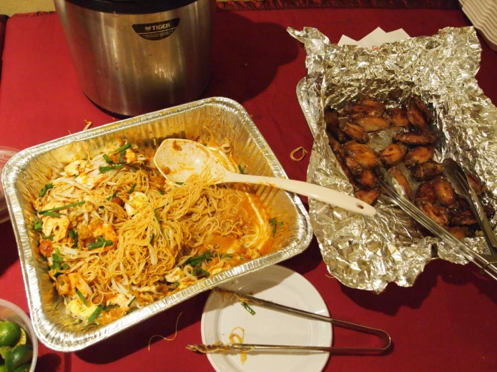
length estimate for the green onion slice @ (62, 207): 5 centimetres.
the metal tong @ (293, 348) length: 21 centimetres.
length estimate for the white plastic serving spoon: 27 centimetres.
